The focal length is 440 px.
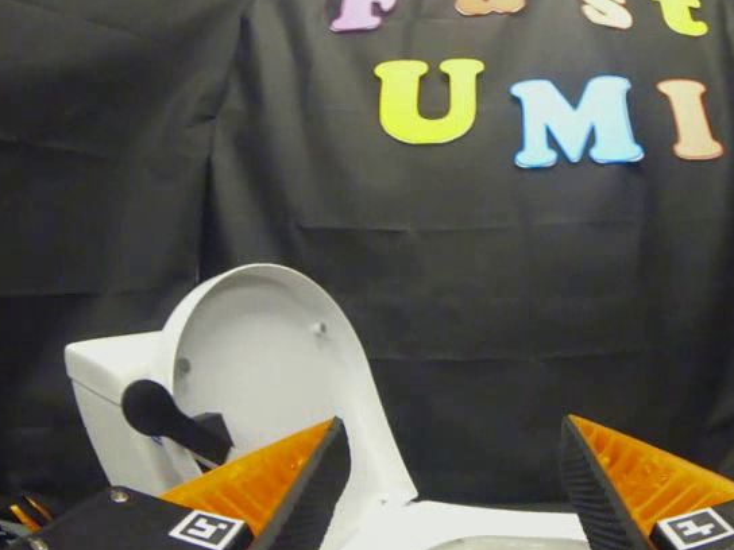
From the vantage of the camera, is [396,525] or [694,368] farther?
[694,368]

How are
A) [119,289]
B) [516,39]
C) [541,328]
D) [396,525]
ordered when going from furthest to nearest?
[516,39] → [541,328] → [119,289] → [396,525]

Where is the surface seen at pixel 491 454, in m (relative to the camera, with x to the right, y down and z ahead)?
(0.315, 0.580, 1.099)

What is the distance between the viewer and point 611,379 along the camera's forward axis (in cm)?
104.4

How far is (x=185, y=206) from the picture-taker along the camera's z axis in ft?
3.85

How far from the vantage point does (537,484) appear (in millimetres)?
1068

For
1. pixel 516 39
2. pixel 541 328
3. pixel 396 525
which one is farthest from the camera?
pixel 516 39

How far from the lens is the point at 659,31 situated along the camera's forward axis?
1.09 m

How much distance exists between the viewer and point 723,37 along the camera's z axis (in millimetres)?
986

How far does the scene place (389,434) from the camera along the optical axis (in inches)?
23.40

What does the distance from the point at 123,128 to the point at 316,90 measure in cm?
61.2

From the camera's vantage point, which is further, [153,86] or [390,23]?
[390,23]

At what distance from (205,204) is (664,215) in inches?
52.56

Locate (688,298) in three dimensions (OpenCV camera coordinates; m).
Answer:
(0.891, 0.097, 1.006)

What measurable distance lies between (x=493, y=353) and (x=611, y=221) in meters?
0.54

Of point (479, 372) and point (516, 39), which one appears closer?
point (479, 372)

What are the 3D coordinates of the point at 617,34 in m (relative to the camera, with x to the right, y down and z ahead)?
(0.827, -0.968, 1.138)

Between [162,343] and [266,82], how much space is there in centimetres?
119.8

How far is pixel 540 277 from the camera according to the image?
1.11 m

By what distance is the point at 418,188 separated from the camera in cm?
121.7

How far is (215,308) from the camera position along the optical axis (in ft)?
1.31

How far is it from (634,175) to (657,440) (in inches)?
36.01

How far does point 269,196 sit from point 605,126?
103.0cm
